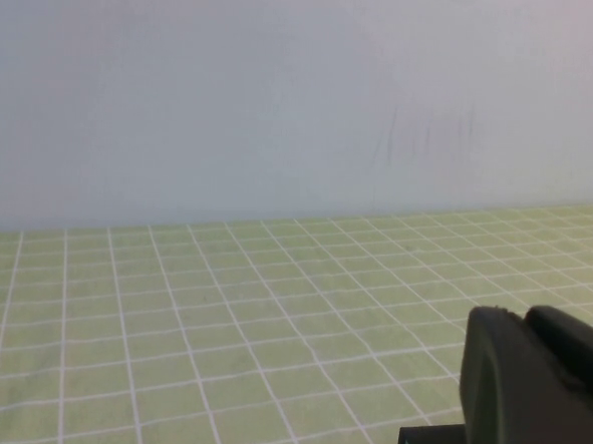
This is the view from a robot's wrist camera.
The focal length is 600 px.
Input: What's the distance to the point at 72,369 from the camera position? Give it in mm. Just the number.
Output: 453
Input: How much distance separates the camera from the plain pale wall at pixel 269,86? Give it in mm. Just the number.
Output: 725
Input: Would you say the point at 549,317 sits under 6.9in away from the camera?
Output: yes
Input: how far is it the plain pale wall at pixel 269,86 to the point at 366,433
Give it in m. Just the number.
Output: 0.450
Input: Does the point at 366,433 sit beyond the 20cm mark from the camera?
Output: yes
